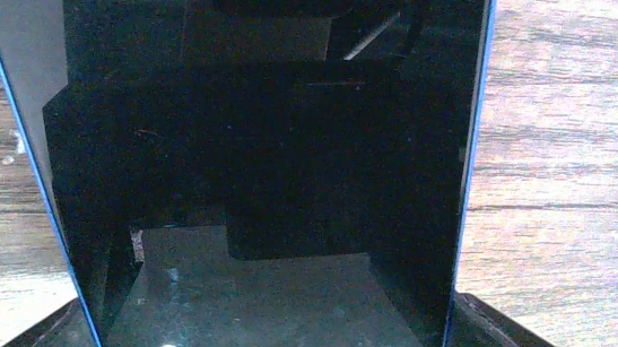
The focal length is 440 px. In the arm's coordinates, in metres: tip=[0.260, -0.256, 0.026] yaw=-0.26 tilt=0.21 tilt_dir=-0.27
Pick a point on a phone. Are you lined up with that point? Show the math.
Phone: pixel (242, 68)
Spot straight below the gripper: (274, 321)
Gap right in the picture ≈ -0.005 m
Gap up in the picture ≈ 0.055 m
Picture right, in the arm's axes = (cos(yaw), sin(yaw)) = (cos(-0.26), sin(-0.26)) = (0.966, -0.257)
Picture up, in the arm's axes = (-sin(yaw), cos(yaw)) = (0.257, 0.966)
Move = gap right · picture right + gap up · picture up = -0.005 · (0.966, -0.257) + 0.055 · (0.257, 0.966) = (0.009, 0.054) m
Goal = tip + move = (0.260, -0.256) + (0.009, 0.054) = (0.269, -0.202) m
Distance to move = √(0.009² + 0.054²) = 0.055 m
Lined up (within 0.02 m)? 0.055 ≥ 0.02, so no
